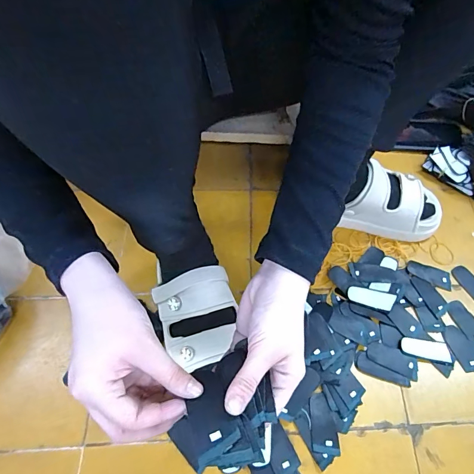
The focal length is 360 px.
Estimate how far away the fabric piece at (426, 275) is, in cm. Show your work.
Endpoints: (405, 267), (451, 282)
True size ≈ 7.7 cm
Size in the image = √((451 - 405)² + (282 - 267)²) = 48 px
Depth = focal length × true size / size in the image = 360 × 7.7 / 48 = 57.8 cm
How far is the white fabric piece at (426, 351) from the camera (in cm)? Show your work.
Endpoints: (400, 347), (451, 354)
True size ≈ 7.2 cm
Size in the image = √((451 - 400)² + (354 - 347)²) = 51 px
Depth = focal length × true size / size in the image = 360 × 7.2 / 51 = 50.8 cm
